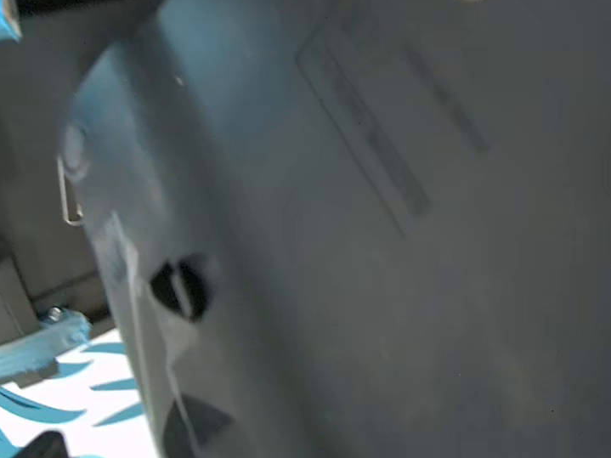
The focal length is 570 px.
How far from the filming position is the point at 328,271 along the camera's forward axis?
8.9 cm

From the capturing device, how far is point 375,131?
0.083 meters

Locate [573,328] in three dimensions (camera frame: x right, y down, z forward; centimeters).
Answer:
(3.1, 1.0, 6.6)

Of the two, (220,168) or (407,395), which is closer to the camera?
(407,395)

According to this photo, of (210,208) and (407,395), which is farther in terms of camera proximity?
(210,208)

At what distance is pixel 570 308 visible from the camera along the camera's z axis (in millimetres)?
66

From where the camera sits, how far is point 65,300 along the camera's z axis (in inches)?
12.78

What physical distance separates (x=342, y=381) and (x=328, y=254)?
17 millimetres

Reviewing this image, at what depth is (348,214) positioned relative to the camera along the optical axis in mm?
87

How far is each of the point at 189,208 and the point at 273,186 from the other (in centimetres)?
1.8

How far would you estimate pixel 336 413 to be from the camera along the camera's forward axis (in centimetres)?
8.8

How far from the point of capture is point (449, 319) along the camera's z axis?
7.6 centimetres

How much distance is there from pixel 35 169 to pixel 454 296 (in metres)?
0.187

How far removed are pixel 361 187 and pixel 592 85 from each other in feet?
0.113

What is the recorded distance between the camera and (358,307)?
0.085 m

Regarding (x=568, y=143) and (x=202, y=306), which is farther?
(x=202, y=306)

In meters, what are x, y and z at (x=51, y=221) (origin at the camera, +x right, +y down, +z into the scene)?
(-0.108, -0.005, 0.255)

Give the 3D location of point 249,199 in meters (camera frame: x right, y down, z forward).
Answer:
(-0.009, -0.005, 0.101)

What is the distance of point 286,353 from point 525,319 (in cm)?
3.9

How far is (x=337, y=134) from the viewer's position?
88mm
